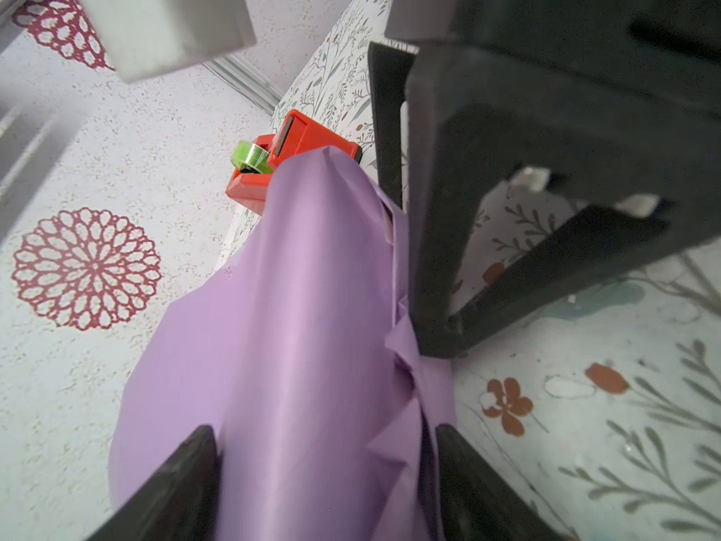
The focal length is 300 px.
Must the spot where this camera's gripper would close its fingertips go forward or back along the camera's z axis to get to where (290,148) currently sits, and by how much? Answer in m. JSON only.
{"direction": "forward", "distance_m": 0.126}

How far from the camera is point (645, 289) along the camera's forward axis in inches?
3.68

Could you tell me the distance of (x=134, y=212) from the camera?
0.447 m

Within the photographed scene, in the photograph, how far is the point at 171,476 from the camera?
0.224ft

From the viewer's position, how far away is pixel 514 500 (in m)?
0.068

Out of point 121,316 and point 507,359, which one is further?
point 121,316

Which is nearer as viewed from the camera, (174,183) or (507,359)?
(507,359)

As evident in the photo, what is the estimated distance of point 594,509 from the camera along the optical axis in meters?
0.085

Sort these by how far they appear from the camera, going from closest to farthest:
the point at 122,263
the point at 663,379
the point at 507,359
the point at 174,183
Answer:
the point at 663,379 < the point at 507,359 < the point at 122,263 < the point at 174,183

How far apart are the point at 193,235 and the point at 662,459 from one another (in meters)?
0.560

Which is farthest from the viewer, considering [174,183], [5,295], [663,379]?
[174,183]

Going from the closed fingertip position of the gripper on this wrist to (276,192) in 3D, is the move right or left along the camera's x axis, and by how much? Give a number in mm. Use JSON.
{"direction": "left", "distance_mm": 22}

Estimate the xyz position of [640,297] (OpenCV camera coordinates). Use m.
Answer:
(0.078, 0.007, 0.093)

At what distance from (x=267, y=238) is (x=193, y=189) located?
508 millimetres

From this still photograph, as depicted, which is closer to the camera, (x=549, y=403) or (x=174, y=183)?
(x=549, y=403)

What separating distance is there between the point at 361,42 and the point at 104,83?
435mm

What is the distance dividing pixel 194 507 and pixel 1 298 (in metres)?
0.470

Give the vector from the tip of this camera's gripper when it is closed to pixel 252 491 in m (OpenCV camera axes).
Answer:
(-0.017, 0.000, -0.025)

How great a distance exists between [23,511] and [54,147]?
1.428ft

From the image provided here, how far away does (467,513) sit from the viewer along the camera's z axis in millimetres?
80

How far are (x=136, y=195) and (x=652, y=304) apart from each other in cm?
58.1

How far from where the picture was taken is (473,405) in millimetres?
113

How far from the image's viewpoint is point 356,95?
11.97 inches

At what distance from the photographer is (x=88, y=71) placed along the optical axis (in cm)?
44.5

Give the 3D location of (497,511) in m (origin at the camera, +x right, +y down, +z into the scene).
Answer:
(0.028, 0.046, 0.066)

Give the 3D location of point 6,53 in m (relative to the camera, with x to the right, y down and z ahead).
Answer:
(-0.509, -0.294, 0.385)

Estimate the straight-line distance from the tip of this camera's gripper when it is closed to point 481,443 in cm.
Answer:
5.1
